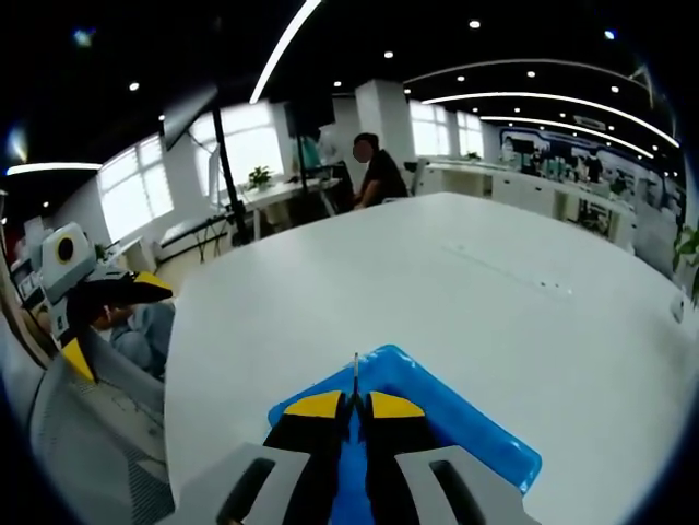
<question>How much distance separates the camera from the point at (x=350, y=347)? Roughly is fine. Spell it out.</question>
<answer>Twenty-seven centimetres</answer>
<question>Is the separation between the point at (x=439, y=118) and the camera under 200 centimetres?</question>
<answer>No</answer>
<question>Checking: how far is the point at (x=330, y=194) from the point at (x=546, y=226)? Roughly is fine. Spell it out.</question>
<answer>Two hundred seven centimetres</answer>
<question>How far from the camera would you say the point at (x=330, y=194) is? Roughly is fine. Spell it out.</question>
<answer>Two hundred twenty-nine centimetres</answer>
